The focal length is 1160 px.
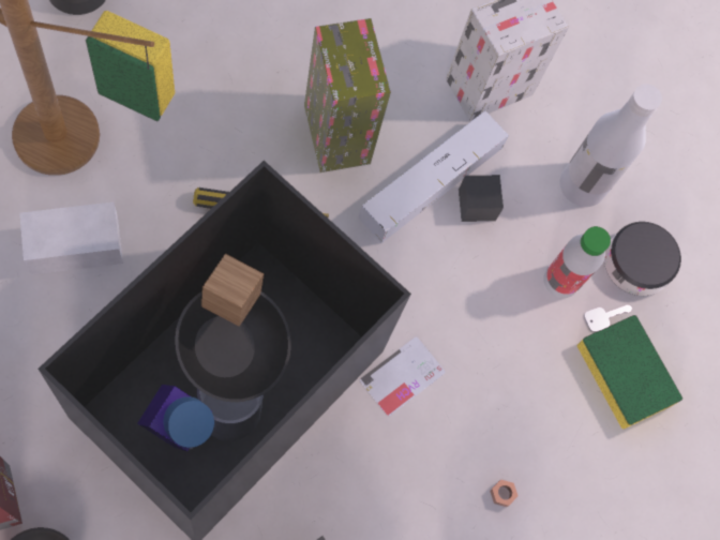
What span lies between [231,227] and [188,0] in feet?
1.262

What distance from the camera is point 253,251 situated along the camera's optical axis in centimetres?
135.5

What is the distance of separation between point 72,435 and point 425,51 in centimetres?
64.1

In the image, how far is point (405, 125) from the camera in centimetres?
143.3

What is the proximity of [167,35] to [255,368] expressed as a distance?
0.476m

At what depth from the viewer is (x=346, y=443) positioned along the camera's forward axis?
1296 millimetres

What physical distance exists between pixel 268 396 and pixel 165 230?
9.16 inches

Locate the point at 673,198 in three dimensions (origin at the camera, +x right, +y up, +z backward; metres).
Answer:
(0.387, 0.088, -1.440)

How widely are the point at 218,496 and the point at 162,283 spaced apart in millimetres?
230

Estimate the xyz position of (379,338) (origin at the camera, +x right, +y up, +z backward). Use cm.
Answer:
(2.0, -7.0, -119.3)

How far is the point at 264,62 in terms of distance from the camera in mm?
1441

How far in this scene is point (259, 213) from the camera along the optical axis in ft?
4.179

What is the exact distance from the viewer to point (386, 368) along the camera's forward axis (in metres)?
1.328

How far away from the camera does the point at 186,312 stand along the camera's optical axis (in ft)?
3.818

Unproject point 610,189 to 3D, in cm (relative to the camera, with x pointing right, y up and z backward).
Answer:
(29.7, 9.6, -138.5)

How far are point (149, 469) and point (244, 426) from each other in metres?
0.124

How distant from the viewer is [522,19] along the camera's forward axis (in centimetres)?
130.7

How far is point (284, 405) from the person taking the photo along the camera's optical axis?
4.262 feet
